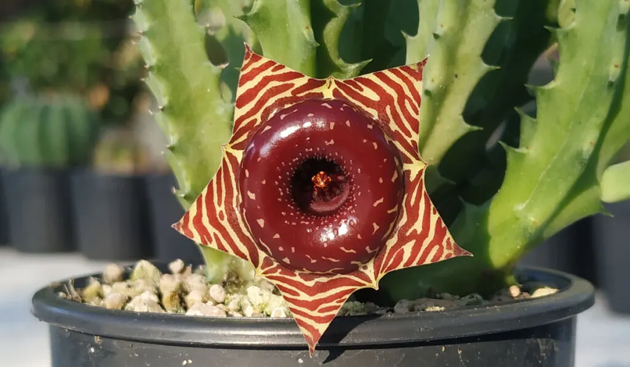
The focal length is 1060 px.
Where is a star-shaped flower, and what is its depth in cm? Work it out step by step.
Location: (322, 186)
Edge pixels: (312, 352), (326, 78)
Size in pixels = sqrt((326 - 312)^2 + (352 - 78)^2) = 274 px
Actual size ≈ 4.9 cm
Depth = focal length * actual size / size in pixels = 1060 * 4.9 / 274 = 19.0 cm
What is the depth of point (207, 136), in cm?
23.2
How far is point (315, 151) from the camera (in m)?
0.19
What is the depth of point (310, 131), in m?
0.19
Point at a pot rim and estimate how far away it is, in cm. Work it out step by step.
Location: (334, 335)
Edge pixels: (35, 316), (591, 305)
Size in pixels = sqrt((591 - 35)^2 + (316 - 305)^2) = 556 px
Actual size ≈ 10.2 cm
Depth = focal length * actual size / size in pixels = 1060 * 10.2 / 556 = 19.4 cm
